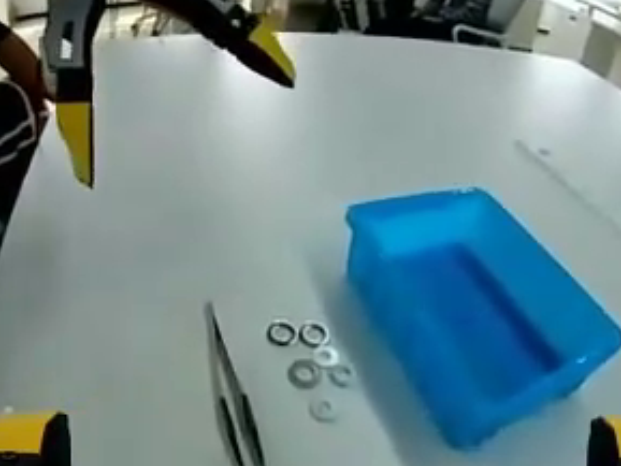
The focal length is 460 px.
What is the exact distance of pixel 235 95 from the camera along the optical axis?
551 millimetres

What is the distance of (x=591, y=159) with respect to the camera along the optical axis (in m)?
0.532

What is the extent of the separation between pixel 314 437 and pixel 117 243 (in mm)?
203

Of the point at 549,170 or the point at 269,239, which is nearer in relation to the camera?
the point at 269,239

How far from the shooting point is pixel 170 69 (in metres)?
0.606

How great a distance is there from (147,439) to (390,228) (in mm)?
209

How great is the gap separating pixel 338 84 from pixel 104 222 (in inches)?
15.71

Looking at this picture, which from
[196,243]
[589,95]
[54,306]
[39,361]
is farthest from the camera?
[589,95]

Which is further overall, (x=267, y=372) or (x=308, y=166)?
(x=308, y=166)

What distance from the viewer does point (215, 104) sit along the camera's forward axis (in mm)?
524

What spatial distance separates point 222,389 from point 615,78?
11.723 feet

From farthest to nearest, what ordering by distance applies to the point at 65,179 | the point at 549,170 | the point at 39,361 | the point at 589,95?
the point at 589,95 > the point at 549,170 > the point at 65,179 > the point at 39,361

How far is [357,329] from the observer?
283 mm

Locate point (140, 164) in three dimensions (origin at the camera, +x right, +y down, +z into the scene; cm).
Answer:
(-16.2, -6.4, 40.7)

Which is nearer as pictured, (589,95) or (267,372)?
(267,372)

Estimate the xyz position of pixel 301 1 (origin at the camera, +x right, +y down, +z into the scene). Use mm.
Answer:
(-70, -1511, 2687)

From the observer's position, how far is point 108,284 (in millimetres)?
290

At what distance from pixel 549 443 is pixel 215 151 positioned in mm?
379

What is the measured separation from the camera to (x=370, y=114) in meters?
0.543

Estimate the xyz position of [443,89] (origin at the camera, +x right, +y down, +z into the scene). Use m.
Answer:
(0.206, -0.224, 0.658)

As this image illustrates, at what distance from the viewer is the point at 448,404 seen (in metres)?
0.220

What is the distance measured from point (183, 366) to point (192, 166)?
0.713 feet

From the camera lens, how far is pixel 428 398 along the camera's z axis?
0.785ft
